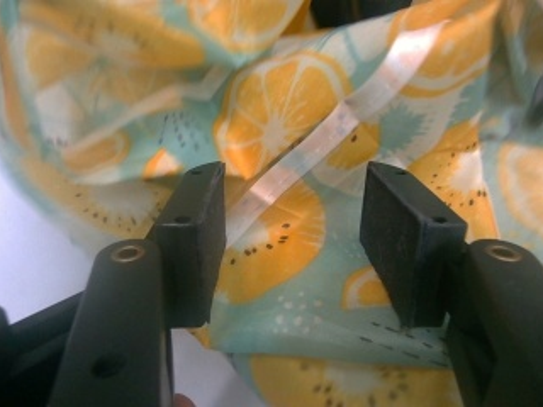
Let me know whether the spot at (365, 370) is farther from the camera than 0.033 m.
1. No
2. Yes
2.
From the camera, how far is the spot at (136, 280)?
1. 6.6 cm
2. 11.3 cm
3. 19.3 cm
1.
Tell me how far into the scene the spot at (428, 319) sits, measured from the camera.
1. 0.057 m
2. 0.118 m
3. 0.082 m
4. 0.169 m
3.
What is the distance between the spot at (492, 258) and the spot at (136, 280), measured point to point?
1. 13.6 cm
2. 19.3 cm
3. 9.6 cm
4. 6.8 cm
4.
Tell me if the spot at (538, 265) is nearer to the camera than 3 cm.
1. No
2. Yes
1.
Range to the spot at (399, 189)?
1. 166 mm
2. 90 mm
2.
